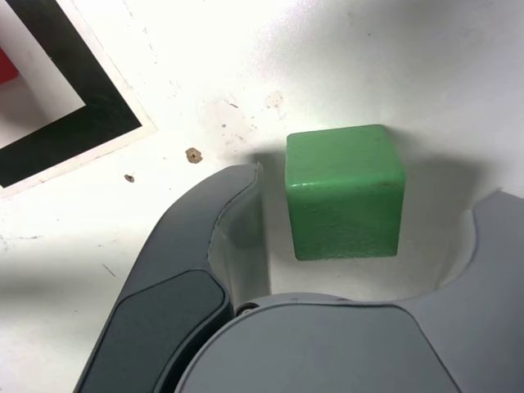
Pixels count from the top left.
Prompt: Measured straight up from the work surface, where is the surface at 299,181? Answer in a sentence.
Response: Relative to the work surface, the height of the surface at 299,181 is 4.1 centimeters.

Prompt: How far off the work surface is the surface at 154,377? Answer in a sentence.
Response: Relative to the work surface, the height of the surface at 154,377 is 10.7 centimeters.

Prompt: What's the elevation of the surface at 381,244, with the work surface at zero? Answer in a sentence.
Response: Measured up from the work surface, the surface at 381,244 is at 4.6 centimeters.

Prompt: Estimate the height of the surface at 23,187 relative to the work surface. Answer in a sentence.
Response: Relative to the work surface, the height of the surface at 23,187 is 0.0 centimeters.

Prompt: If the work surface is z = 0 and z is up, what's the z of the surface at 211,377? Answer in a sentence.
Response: Measured up from the work surface, the surface at 211,377 is at 10.9 centimeters.

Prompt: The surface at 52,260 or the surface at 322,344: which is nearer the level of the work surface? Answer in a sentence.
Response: Of the surface at 52,260 and the surface at 322,344, the surface at 52,260 is lower.

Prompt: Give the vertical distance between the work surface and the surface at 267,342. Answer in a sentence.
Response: The surface at 267,342 is 10.2 centimeters above the work surface.

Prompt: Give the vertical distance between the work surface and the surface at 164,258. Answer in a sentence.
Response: Measured up from the work surface, the surface at 164,258 is at 8.0 centimeters.

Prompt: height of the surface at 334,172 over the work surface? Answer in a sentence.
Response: Measured up from the work surface, the surface at 334,172 is at 3.8 centimeters.

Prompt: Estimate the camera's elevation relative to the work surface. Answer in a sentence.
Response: The lens's height over the work surface is 13.2 centimeters.

